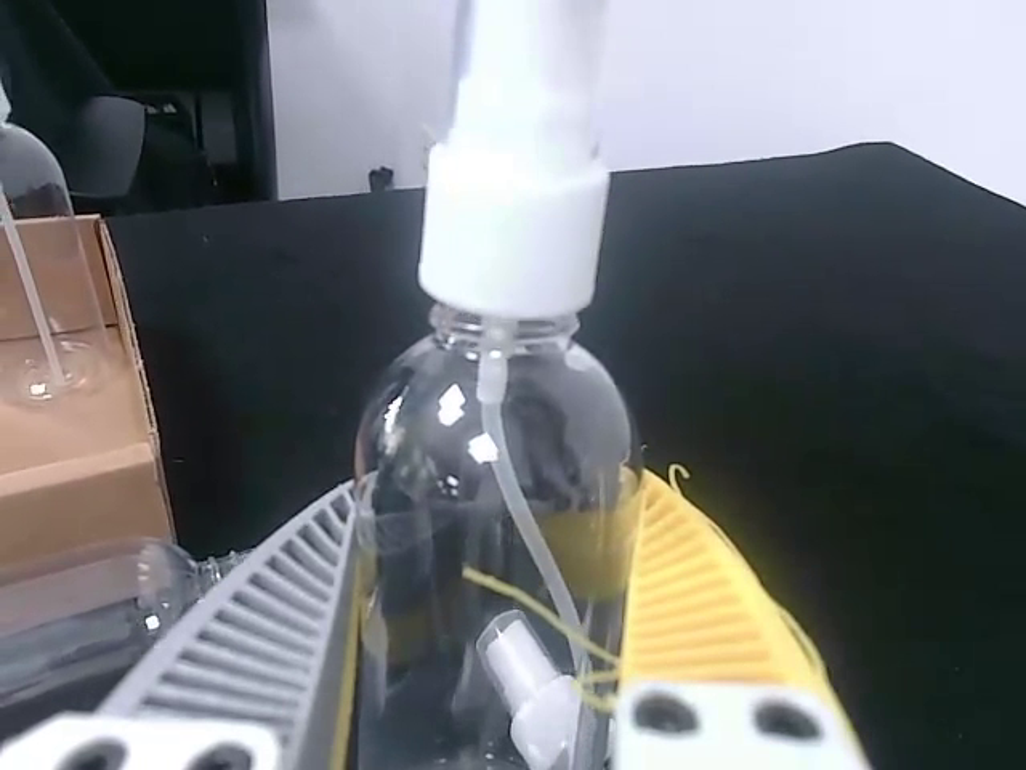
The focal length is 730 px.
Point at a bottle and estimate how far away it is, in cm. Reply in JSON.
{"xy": [497, 474], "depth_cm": 9.3}
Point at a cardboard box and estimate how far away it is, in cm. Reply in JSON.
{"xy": [105, 464], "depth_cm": 22.2}
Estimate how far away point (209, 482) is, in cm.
27.0
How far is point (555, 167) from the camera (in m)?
0.085
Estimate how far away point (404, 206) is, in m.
0.489
